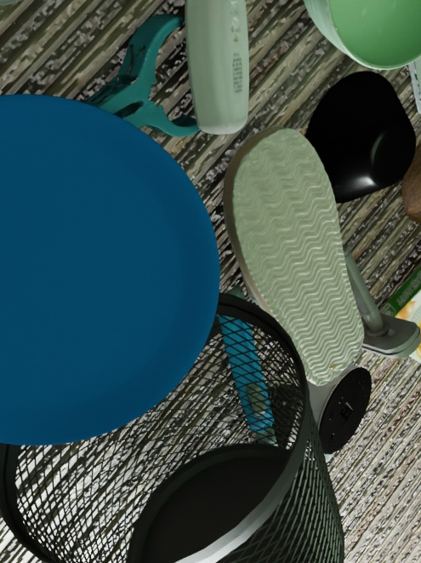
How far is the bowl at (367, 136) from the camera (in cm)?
69.9
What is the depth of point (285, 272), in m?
0.663
